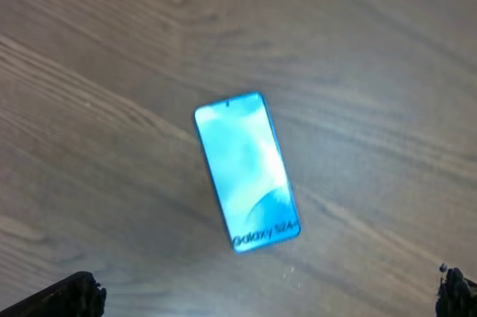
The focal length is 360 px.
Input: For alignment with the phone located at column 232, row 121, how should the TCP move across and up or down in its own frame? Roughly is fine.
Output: left: 0.04 metres, down: 0.05 metres
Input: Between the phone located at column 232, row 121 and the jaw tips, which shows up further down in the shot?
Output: the jaw tips
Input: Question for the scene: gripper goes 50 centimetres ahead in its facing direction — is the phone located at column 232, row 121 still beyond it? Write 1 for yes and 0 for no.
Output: 0
